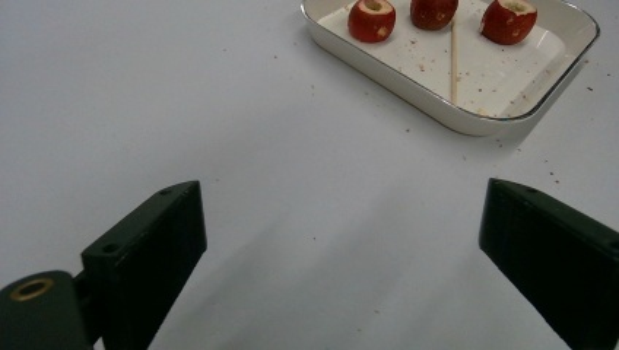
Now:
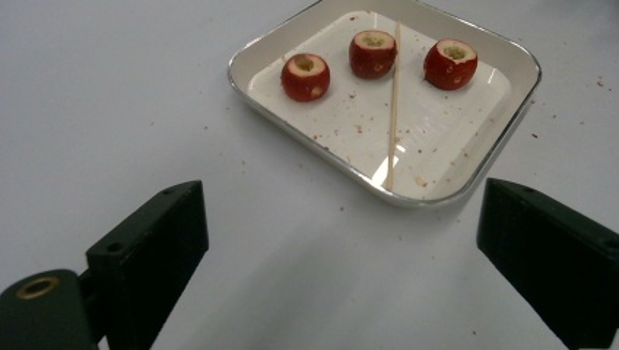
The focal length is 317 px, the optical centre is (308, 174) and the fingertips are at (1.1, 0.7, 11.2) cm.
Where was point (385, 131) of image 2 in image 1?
[447, 71]
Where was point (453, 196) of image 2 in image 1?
[515, 118]
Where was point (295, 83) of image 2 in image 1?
[364, 21]
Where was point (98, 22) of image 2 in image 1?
out of view
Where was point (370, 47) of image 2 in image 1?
out of view
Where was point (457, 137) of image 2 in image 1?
[515, 82]
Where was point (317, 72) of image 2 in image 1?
[386, 12]
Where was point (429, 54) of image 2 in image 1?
[490, 8]
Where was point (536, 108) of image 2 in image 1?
[590, 67]
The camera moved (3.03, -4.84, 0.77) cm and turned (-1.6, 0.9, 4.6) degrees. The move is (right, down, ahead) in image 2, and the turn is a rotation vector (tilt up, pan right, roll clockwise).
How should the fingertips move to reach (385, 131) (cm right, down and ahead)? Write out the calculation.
Same point in image 1: (447, 71)
Lens distortion: small
With the camera's turn undone = (447, 71) rotated by (1.6, -0.9, -4.6) degrees = (433, 51)
Disparity in y = 51 - 131 = -80 px
Pixels from centre = 51 - 174 = -123 px
Depth = (focal length * move down - pixels from centre * move ahead) / disparity = (317 * (-4.84) - (-123) * 0.77) / (-80) = (-1534.28 - (-94.71)) / (-80) = -1439.57 / (-80) = 18.0 cm
Right of the camera = (x - centre x) * depth / focal length = (385 - 308) * 18.0 / 317 = 4.4 cm
Down from the camera = (y - centre y) * depth / focal length = (131 - 174) * 18.0 / 317 = -2.4 cm
From the fingertips = (right, down, depth) - fingertips = (4.4, -2.4, 18.0) - (1.1, 0.7, 11.2) = (3.3, -3.1, 6.8) cm
If I closed now, would that point be between the fingertips? no
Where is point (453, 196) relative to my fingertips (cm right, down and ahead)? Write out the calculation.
Same point in image 1: (515, 118)
Lens distortion: small
With the camera's turn undone = (515, 118) rotated by (1.6, -0.9, -4.6) degrees = (504, 93)
Disparity in y = 93 - 196 = -103 px
Pixels from centre = 93 - 174 = -81 px
Depth = (focal length * move down - pixels from centre * move ahead) / disparity = (317 * (-4.84) - (-81) * 0.77) / (-103) = (-1534.28 - (-62.37)) / (-103) = -1471.91 / (-103) = 14.3 cm
Right of the camera = (x - centre x) * depth / focal length = (453 - 308) * 14.3 / 317 = 6.5 cm
Down from the camera = (y - centre y) * depth / focal length = (196 - 174) * 14.3 / 317 = 1.0 cm
From the fingertips = (right, down, depth) - fingertips = (6.5, 1.0, 14.3) - (1.1, 0.7, 11.2) = (5.4, 0.3, 3.1) cm
If I closed now, would that point be between the fingertips? no
